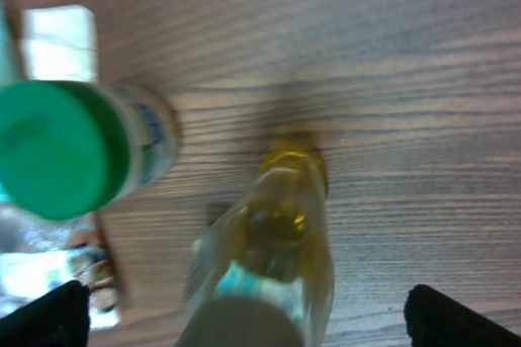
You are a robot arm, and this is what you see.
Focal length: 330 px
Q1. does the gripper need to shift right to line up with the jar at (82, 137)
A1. No.

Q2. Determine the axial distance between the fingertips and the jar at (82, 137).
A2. 6.6 centimeters from the fingertips.

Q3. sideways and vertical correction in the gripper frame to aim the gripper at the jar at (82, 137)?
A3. It's 7.6 centimeters left and 2.9 centimeters up in the gripper's frame.

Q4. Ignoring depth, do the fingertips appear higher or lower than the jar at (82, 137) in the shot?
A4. The fingertips are lower in the shot.

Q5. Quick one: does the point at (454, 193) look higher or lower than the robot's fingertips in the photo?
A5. The point at (454, 193) is higher in the photo.

